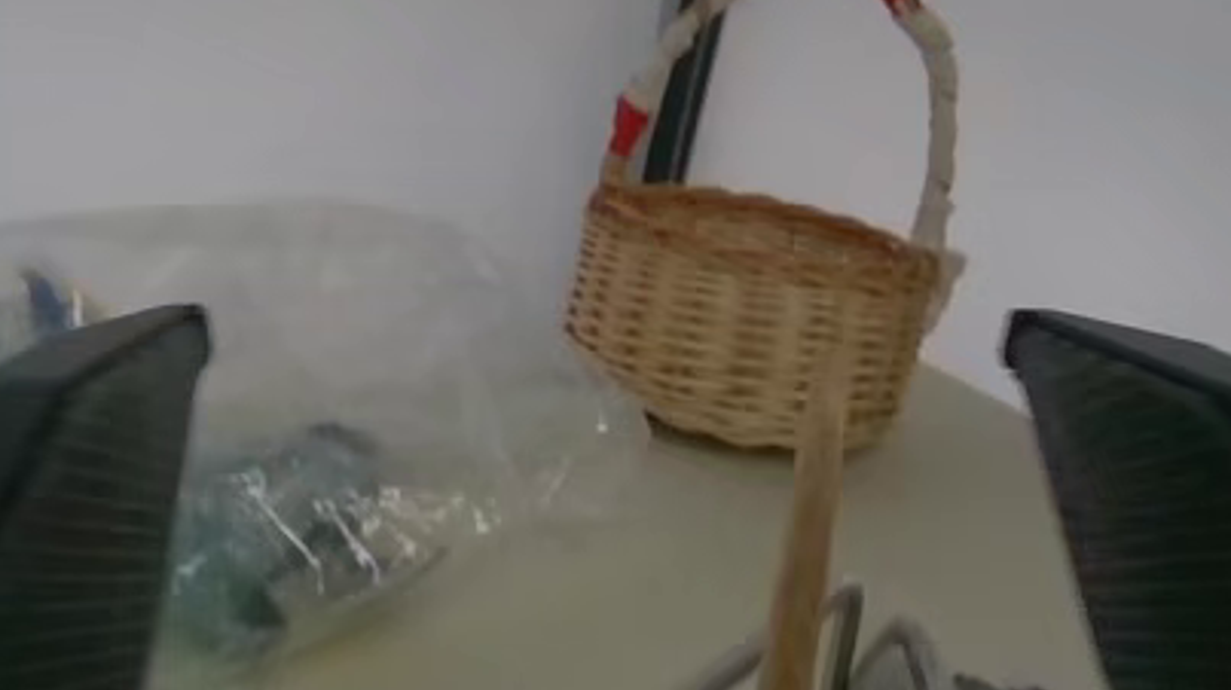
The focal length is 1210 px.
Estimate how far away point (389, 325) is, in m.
0.47
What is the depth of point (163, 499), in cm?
9.3
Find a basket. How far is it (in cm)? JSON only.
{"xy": [707, 300], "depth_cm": 60.8}
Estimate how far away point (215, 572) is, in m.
0.39
